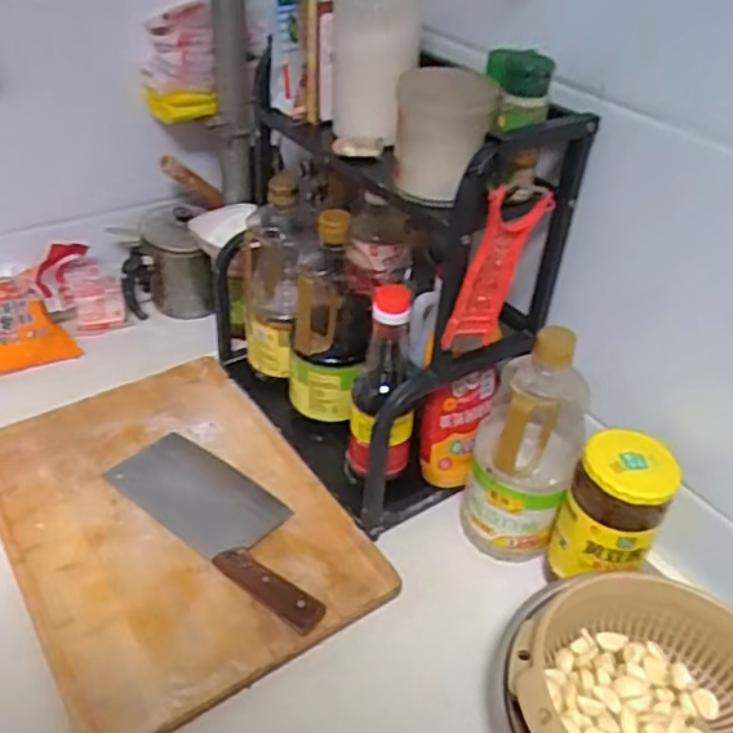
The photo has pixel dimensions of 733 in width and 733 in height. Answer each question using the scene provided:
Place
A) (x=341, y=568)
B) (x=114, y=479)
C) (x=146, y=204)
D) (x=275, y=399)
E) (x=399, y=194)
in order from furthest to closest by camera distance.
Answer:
(x=146, y=204), (x=275, y=399), (x=114, y=479), (x=341, y=568), (x=399, y=194)

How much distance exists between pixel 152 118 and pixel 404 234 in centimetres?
45.1

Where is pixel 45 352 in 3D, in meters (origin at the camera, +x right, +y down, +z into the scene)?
(-0.425, -0.018, 0.961)

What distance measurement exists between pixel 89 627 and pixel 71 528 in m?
0.120

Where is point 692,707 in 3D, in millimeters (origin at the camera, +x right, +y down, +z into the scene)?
(270, 282, 599)

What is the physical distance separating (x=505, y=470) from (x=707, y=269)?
26.3cm

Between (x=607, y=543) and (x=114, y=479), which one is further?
(x=114, y=479)

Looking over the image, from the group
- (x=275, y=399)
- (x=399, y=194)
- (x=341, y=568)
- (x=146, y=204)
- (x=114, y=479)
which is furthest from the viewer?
(x=146, y=204)

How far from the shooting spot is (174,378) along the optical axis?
940 millimetres

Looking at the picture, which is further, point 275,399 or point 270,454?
point 275,399

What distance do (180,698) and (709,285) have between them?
0.597 metres

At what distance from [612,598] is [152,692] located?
1.311 feet

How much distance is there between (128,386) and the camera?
3.040ft

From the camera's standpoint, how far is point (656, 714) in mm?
584

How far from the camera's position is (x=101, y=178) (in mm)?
1004

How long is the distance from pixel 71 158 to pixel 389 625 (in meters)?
0.722

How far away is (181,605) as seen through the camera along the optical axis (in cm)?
68.0

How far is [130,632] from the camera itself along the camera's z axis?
25.93 inches

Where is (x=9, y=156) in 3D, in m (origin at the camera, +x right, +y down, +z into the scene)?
(-0.454, -0.267, 0.922)

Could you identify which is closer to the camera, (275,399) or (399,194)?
(399,194)

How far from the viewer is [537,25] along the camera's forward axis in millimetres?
670

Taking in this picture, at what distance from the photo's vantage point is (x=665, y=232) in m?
0.658

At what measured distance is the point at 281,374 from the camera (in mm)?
908
